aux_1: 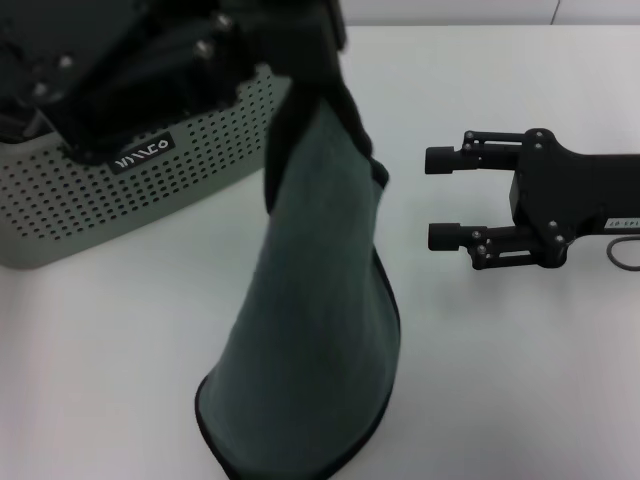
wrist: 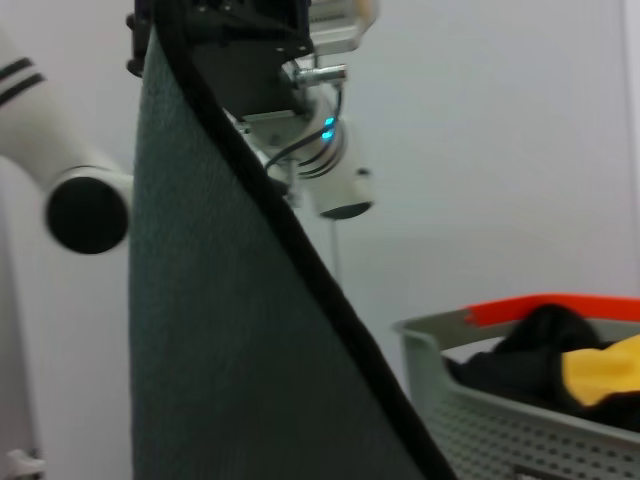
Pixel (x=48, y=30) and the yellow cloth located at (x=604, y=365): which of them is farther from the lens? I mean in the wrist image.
Pixel (x=48, y=30).
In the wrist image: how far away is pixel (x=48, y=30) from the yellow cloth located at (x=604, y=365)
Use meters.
0.670 m.
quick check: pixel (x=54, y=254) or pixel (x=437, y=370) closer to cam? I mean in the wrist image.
Pixel (x=437, y=370).
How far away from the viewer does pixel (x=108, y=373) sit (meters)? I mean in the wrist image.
0.734 m.
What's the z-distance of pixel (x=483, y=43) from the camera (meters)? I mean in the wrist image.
0.754 m.
